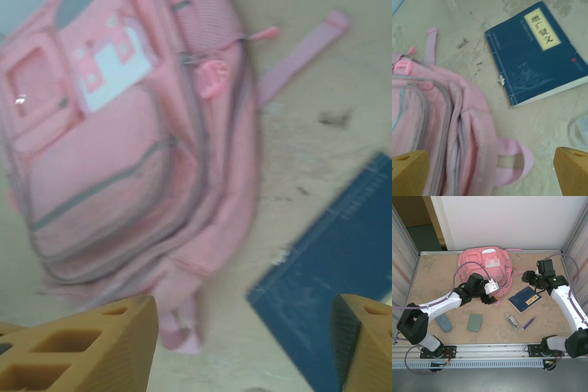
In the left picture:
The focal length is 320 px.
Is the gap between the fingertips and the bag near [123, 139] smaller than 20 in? Yes.
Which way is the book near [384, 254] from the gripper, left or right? Right.
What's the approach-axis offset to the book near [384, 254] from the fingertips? Approx. 141 mm.
